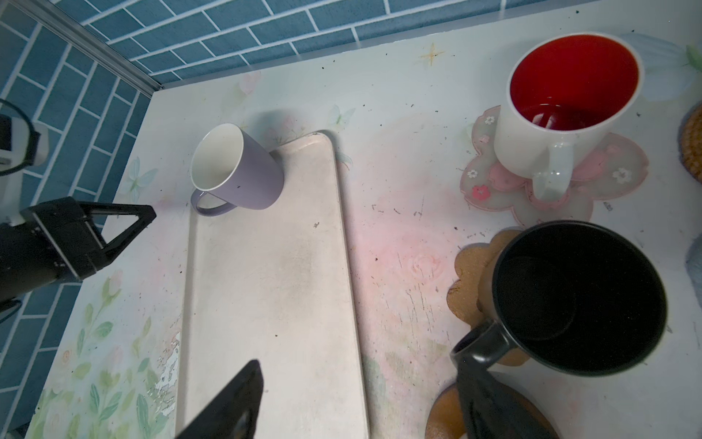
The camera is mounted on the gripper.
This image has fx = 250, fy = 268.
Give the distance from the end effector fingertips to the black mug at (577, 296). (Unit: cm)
22.3

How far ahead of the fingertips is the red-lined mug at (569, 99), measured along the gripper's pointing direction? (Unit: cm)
20.3

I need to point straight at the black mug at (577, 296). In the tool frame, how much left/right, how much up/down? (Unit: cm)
right: 18.9, down: 5.5

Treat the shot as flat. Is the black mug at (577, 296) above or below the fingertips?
above

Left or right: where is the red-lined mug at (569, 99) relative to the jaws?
right

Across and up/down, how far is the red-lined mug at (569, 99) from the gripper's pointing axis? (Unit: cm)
right: 20.6, up: 8.5

